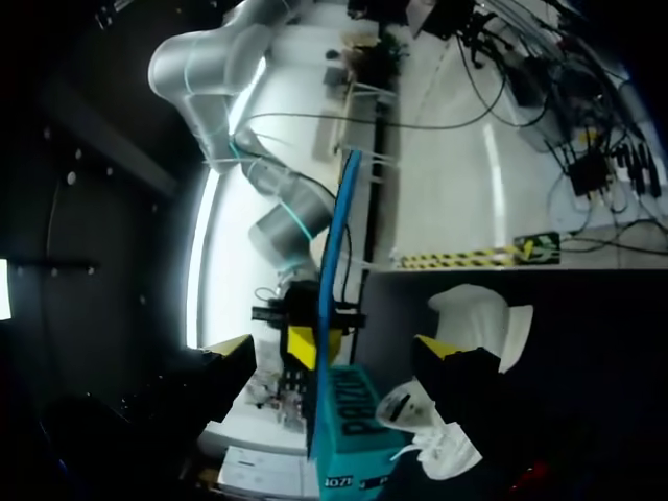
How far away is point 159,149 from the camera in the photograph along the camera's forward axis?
2.027 m

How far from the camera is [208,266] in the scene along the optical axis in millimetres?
2918

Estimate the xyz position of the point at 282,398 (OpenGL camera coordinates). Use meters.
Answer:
(-0.820, -2.210, -2.851)

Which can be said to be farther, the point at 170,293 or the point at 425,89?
the point at 170,293

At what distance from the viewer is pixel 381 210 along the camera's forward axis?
3.134 metres

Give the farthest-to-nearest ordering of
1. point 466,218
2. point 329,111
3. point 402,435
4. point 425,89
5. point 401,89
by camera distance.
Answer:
point 329,111
point 401,89
point 425,89
point 466,218
point 402,435

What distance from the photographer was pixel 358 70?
8.929ft

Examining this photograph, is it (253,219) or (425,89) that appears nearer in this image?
(425,89)

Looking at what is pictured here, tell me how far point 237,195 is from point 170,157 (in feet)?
4.200

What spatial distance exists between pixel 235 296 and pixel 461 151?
10.533ft

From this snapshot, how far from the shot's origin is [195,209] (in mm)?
2494

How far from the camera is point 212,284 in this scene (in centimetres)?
291.1

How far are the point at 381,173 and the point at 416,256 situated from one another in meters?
1.866

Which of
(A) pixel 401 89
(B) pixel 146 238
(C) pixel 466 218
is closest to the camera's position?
(C) pixel 466 218

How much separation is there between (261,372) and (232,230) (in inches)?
86.25

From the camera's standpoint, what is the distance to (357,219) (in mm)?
3296

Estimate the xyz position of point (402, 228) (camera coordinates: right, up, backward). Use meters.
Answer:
(0.748, 0.312, -2.361)

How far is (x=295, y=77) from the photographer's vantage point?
10.653 feet

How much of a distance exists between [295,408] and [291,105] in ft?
16.509

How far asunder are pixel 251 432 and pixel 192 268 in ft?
8.793

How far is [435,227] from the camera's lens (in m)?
1.697

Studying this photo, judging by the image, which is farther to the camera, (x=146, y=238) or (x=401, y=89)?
(x=401, y=89)

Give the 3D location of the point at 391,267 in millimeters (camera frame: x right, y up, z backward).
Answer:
(664, -135, -2516)
